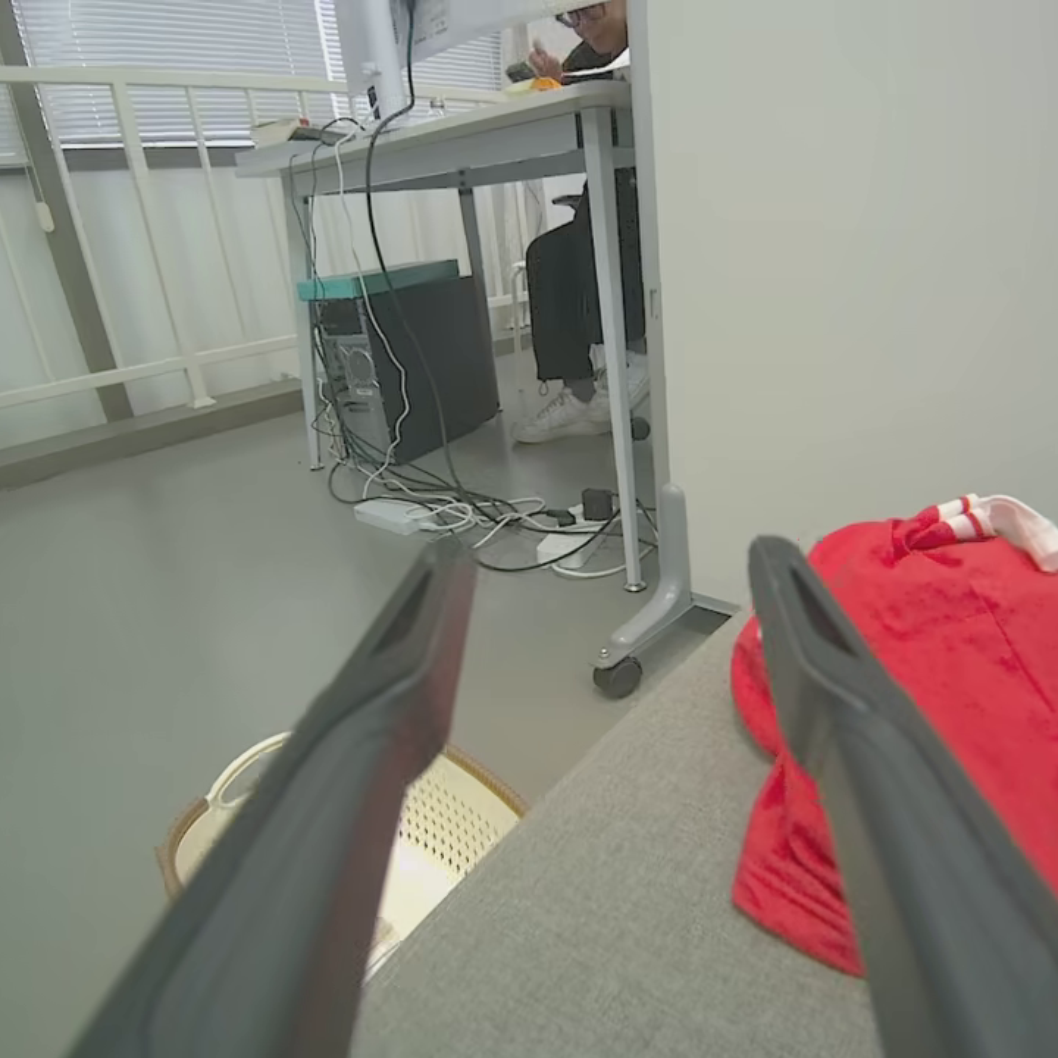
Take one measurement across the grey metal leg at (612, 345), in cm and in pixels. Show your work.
Real size ≈ 75.2 cm
Endpoints: (595, 109), (630, 590)
Size in pixels = √((630 - 595)² + (590 - 109)²) = 482 px
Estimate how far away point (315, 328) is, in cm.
187.3
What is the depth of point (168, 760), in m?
1.030
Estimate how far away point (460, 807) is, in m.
0.646
